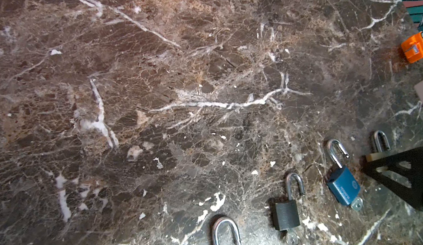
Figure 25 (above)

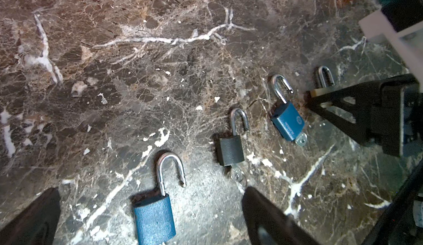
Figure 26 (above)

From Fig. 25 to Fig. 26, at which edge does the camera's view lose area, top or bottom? top
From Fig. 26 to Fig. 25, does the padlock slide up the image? no
